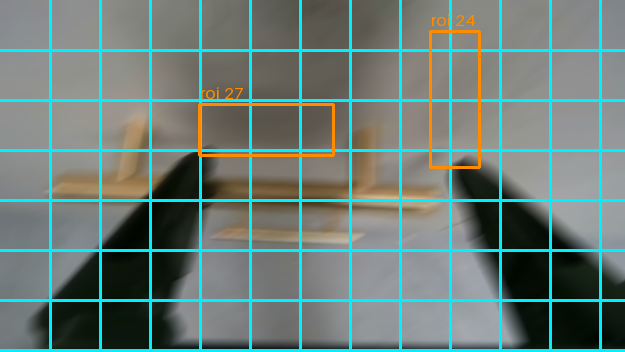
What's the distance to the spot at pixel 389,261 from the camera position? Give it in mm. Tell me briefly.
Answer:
514 millimeters.
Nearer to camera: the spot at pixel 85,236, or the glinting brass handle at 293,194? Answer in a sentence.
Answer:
It's the glinting brass handle at 293,194.
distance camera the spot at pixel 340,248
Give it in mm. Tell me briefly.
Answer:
Looks like 518 millimeters.
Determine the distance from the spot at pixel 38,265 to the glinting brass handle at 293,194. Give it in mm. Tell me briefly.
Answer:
Just about 593 millimeters.
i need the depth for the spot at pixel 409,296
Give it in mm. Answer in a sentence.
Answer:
It's roughly 501 millimeters from the lens.
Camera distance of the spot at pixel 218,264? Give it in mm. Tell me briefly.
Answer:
514 millimeters from the camera.
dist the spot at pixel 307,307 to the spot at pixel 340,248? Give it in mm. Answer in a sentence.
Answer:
It's about 104 millimeters.
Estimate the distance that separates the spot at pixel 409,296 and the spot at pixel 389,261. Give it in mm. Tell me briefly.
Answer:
Somewhere around 61 millimeters.
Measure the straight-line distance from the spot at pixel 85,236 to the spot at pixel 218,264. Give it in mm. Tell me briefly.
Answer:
Somewhere around 229 millimeters.
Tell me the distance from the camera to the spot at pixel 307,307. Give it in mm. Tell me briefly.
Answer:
Somewhere near 498 millimeters.
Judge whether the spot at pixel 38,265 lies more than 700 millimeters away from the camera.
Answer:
nope
